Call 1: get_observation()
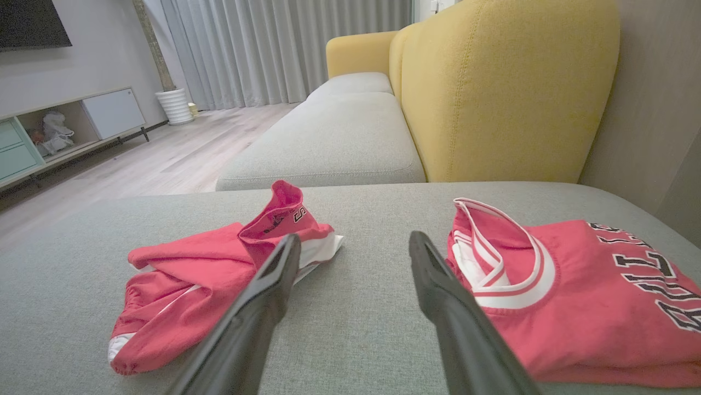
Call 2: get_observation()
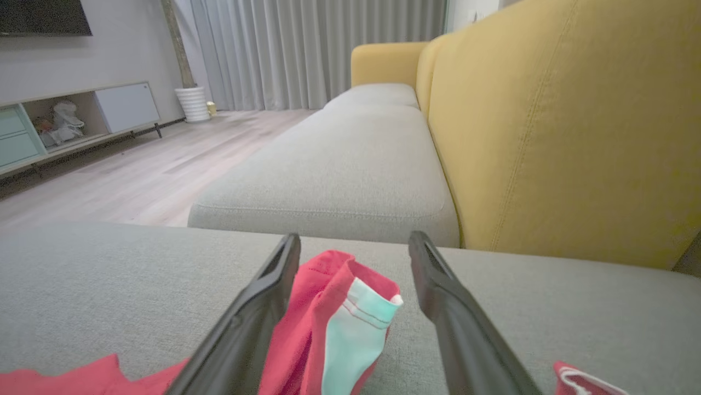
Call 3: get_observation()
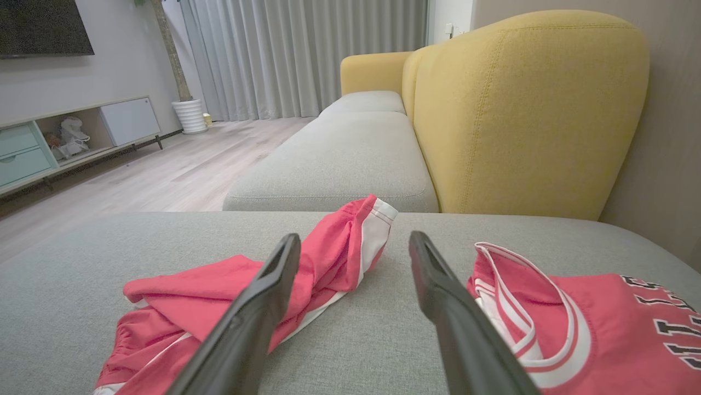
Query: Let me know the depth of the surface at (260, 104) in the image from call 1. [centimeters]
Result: 373.8 centimeters
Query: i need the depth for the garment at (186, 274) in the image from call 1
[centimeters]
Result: 25.7 centimeters
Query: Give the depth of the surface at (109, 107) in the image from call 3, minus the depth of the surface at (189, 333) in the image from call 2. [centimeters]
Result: 186.0 centimeters
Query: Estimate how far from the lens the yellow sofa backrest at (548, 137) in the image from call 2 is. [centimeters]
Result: 33.1 centimeters
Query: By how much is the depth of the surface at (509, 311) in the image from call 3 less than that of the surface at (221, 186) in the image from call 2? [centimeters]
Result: 35.6 centimeters
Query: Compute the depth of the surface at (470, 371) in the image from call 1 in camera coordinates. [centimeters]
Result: 6.0 centimeters
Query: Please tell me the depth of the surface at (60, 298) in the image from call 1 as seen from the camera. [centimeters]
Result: 31.2 centimeters
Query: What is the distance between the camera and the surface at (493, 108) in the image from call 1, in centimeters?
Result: 50.3 centimeters
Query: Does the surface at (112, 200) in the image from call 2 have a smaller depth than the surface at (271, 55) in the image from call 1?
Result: yes
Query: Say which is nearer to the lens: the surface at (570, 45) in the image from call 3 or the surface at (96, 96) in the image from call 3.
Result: the surface at (570, 45) in the image from call 3
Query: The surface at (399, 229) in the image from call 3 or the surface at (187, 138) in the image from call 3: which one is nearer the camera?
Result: the surface at (399, 229) in the image from call 3
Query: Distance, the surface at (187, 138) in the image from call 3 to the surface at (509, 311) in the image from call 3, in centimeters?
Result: 359.6 centimeters
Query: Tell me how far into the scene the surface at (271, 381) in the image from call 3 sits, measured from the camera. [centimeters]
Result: 22.6 centimeters
